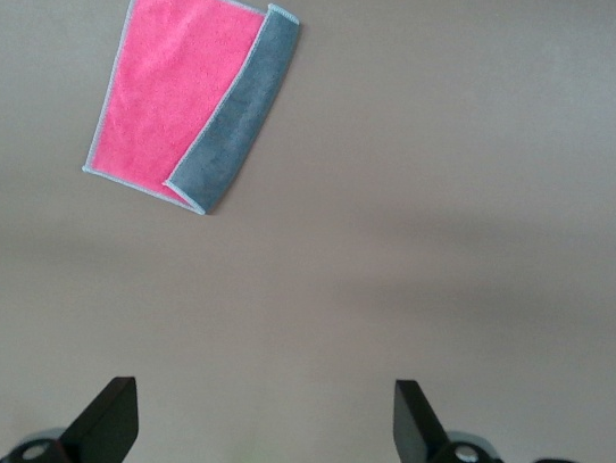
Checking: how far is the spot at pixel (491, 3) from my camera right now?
Close to 47.7 cm.
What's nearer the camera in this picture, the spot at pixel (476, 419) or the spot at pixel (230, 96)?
The spot at pixel (230, 96) is nearer the lens.
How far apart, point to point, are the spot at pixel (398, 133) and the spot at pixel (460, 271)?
The distance is about 19.2 cm.
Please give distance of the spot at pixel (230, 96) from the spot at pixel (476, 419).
It's about 54.2 cm.
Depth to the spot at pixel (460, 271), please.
That's 55.9 cm.
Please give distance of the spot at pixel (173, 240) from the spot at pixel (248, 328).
My estimate is 15.1 cm.
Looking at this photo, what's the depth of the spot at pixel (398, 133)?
About 51.5 cm from the camera.
